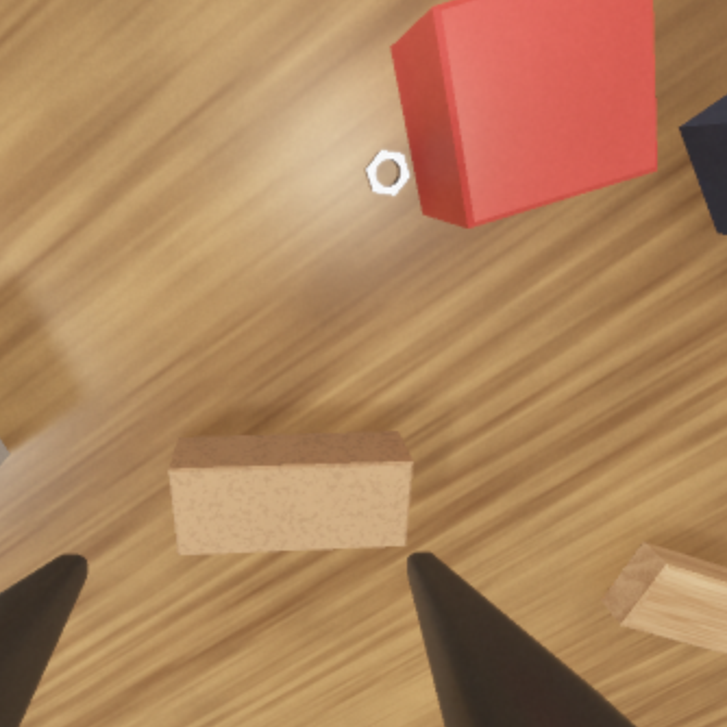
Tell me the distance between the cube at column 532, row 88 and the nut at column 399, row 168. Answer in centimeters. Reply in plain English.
Straight-line distance, the cube at column 532, row 88 to the nut at column 399, row 168: 4.3 centimetres.
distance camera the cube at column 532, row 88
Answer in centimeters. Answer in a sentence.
In camera coordinates, the cube at column 532, row 88 has a depth of 11.5 centimetres.
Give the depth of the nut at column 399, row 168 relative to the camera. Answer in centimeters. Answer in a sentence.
The z-distance from the camera to the nut at column 399, row 168 is 15.1 centimetres.
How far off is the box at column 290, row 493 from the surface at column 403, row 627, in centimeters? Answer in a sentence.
The segment joining the surface at column 403, row 627 and the box at column 290, row 493 has a length of 8.8 centimetres.
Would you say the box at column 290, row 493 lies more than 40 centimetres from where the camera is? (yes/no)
no
